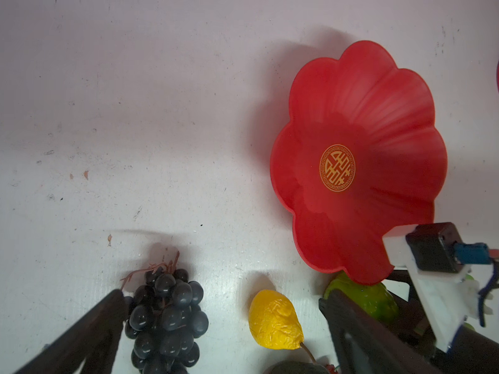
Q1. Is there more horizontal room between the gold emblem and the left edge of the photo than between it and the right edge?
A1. yes

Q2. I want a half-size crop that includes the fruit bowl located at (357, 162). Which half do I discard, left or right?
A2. left

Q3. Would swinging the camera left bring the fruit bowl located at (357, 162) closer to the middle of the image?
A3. no

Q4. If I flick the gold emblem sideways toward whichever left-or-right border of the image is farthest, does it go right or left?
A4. left

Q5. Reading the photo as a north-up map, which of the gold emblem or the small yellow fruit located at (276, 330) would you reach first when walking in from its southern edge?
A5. the small yellow fruit

